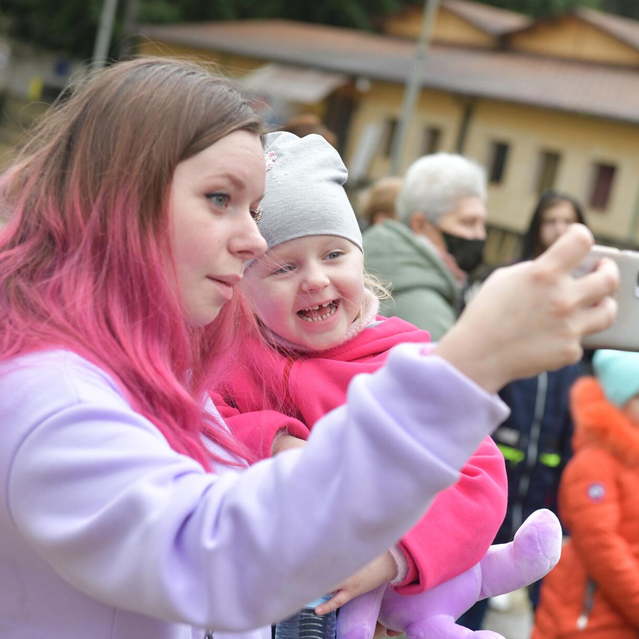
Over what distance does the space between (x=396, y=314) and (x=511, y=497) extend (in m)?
1.20

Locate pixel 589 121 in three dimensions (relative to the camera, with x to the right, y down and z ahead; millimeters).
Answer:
(6243, -4576, 21337)

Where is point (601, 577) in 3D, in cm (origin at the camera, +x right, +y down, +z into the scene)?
(105, 96, 345)

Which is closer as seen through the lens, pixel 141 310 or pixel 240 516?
pixel 240 516

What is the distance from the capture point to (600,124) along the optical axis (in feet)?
69.5

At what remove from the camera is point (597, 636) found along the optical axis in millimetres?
3472

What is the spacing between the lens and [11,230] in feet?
4.53

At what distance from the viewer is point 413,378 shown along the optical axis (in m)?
1.00

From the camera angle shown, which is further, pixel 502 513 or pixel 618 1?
pixel 618 1

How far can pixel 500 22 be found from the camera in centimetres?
2675

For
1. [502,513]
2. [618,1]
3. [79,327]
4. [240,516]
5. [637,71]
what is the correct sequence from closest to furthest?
[240,516] → [79,327] → [502,513] → [637,71] → [618,1]

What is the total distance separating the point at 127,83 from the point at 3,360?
47 centimetres

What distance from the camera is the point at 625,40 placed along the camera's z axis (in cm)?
2270

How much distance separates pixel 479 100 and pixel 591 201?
3761 millimetres

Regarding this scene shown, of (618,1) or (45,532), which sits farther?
(618,1)

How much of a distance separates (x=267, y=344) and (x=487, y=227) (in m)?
15.1

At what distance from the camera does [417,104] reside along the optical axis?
80.5 feet

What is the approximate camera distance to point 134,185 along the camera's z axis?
4.20ft

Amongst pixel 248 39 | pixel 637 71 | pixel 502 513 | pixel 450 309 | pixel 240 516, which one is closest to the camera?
pixel 240 516

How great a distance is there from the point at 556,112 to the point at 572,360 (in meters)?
22.0

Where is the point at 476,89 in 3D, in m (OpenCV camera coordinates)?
(3.81, -5.60, 22.46)

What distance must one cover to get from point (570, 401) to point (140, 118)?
3.18 m

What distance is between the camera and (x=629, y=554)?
11.3 feet
